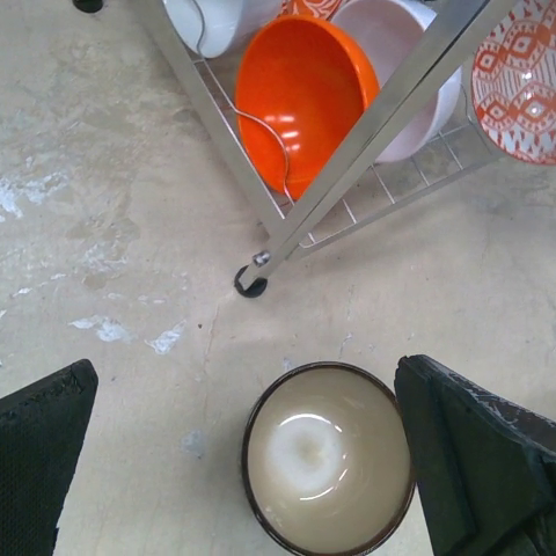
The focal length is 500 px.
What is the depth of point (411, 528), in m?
0.354
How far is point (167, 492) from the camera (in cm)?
31.2
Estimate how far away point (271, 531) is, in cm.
26.9
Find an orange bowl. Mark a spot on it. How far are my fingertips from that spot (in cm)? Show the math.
Where the fingertips would meet: at (254, 367), depth ≈ 14.8 cm
Orange bowl: at (305, 83), depth ≈ 32.2 cm
Forward = object depth - fingertip depth = 32.2 - 14.8 = 17.4 cm
Right of the fingertips ≈ 2.4 cm
Down from the fingertips ≈ -15.4 cm
Straight-line distance = √(forward² + right² + down²) = √(17.4² + 2.4² + (-15.4)²) = 23.4 cm
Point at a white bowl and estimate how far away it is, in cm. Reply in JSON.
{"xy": [387, 34], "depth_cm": 31.5}
